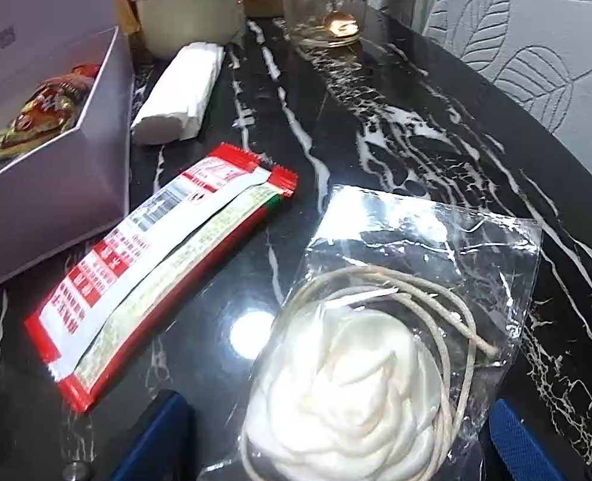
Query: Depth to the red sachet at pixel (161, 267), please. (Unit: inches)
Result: about 5.4 in
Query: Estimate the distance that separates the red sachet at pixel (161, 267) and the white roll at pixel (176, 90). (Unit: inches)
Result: about 5.5 in
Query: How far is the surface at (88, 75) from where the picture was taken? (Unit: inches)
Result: about 9.6 in
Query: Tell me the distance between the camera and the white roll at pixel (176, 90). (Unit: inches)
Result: about 8.6 in
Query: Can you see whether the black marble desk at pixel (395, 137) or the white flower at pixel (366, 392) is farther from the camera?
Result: the black marble desk
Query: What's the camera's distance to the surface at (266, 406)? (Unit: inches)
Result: about 3.9 in
